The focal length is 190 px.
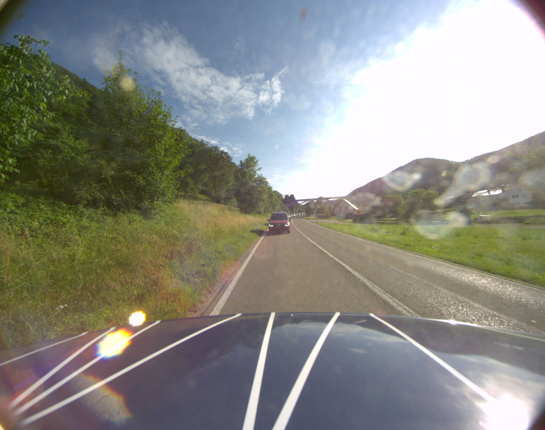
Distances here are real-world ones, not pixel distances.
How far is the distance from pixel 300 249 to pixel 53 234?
8487mm

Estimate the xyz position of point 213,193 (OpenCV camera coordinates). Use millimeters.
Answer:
(-20025, -7849, 64231)

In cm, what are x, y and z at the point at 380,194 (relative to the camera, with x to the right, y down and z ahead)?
(4162, -870, 7454)

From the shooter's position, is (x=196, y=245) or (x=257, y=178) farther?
(x=257, y=178)

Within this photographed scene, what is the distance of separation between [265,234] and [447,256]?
11292mm

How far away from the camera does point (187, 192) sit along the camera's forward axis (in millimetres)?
65400

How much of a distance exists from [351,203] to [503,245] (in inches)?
2818

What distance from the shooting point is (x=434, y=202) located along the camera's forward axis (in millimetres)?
49505

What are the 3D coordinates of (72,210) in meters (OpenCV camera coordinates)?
(-7.19, -0.24, 6.85)

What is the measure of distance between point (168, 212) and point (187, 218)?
51.0 inches

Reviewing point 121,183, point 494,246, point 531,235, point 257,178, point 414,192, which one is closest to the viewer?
point 121,183

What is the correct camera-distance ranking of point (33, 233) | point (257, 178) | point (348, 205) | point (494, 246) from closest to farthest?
point (33, 233) → point (494, 246) → point (257, 178) → point (348, 205)

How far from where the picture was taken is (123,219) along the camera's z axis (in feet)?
27.1

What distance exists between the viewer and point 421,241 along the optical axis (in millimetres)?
11407

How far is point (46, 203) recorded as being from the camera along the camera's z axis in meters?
6.60

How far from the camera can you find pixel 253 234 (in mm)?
14887

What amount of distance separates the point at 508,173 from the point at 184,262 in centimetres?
1443

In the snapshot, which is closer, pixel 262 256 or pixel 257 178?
pixel 262 256

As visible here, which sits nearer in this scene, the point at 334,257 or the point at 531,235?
the point at 334,257

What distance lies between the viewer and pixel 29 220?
5642mm

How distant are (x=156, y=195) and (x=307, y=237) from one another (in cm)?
921

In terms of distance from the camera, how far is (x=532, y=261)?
262 inches

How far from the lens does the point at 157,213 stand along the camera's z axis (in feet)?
33.7
